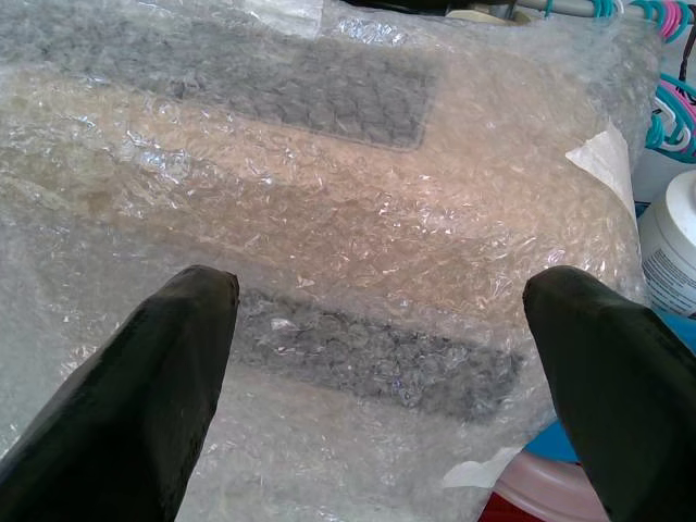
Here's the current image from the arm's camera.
Point (283, 16) and point (12, 400) differ in depth, and the closer of them is point (283, 16).
The distance between the camera and point (487, 456) comes out to 19.7 cm.
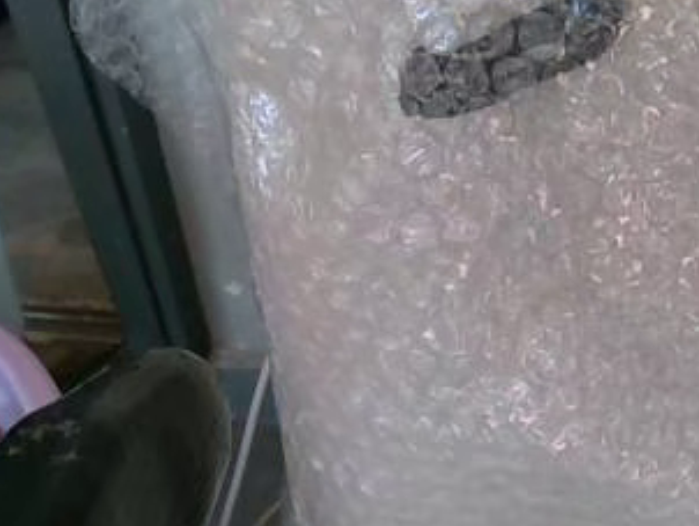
Point (540, 225) and point (135, 228) differ in depth, and the closer of them is point (540, 225).
The distance between the camera and point (260, 10) comes out to 24.0 cm.
